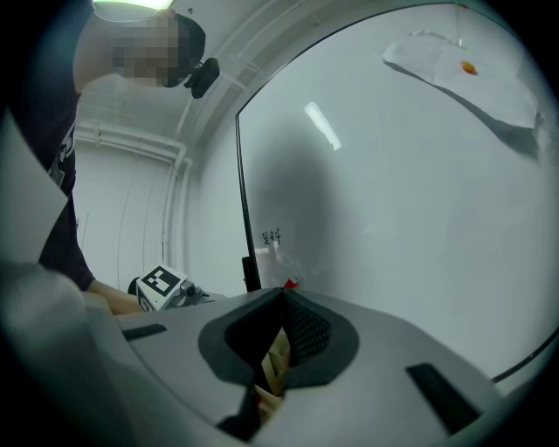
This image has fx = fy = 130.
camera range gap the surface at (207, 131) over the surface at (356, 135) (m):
1.72
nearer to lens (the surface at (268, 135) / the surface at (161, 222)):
surface at (268, 135)
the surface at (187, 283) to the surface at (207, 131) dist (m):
2.68
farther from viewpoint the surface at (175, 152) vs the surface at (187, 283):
surface at (175, 152)
